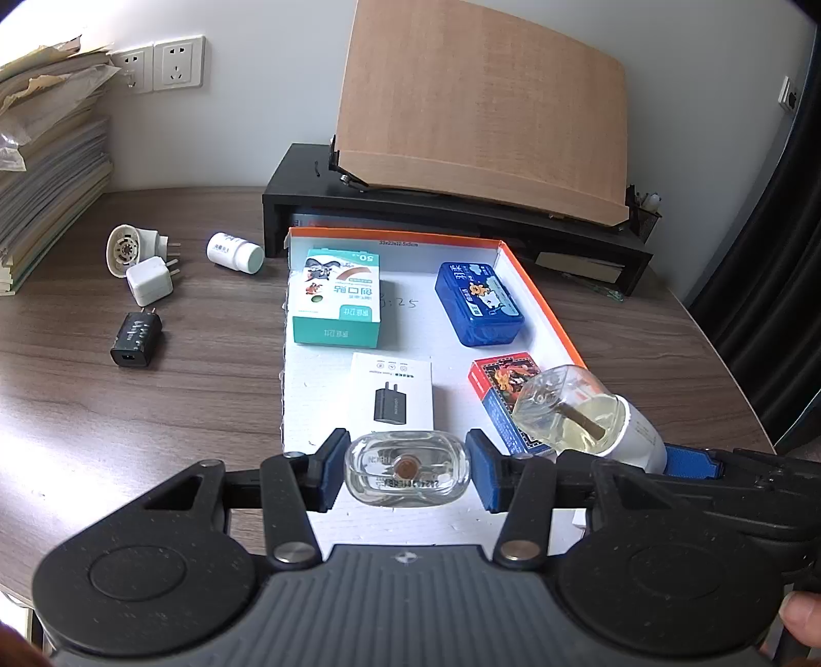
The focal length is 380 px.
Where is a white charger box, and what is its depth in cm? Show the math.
Location: (392, 396)
Edges: (349, 395), (432, 393)
Apparent span = sqrt((432 - 349)^2 + (395 - 393)^2) = 83 px
Actual span: about 5.7 cm
Distance = focal length * actual span / apparent span = 380 * 5.7 / 83 = 26.1 cm
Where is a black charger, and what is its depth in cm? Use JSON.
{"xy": [136, 342], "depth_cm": 25.1}
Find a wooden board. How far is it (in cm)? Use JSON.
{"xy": [479, 111], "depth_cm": 37.5}
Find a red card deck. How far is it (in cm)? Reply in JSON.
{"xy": [500, 389], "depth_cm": 28.7}
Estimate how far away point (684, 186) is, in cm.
57.8
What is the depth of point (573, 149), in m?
0.409
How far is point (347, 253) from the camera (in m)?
0.356
